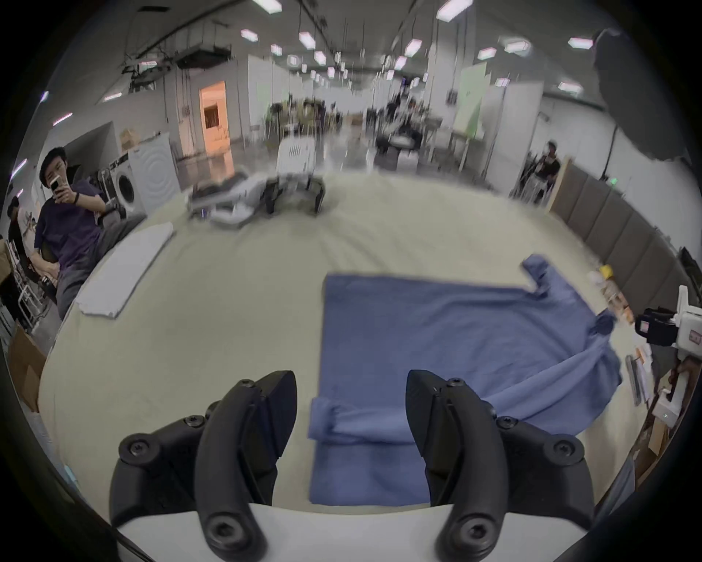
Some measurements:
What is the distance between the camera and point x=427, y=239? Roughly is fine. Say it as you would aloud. forty-five centimetres
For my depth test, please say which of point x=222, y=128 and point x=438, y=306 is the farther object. point x=222, y=128
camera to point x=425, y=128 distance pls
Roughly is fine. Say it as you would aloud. three hundred six centimetres
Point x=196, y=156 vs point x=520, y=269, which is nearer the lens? point x=520, y=269
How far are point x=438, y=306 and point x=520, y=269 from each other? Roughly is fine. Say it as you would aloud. thirty centimetres
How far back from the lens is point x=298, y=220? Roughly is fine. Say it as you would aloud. forty-eight centimetres
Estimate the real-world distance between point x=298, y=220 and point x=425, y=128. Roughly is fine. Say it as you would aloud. four hundred seven centimetres
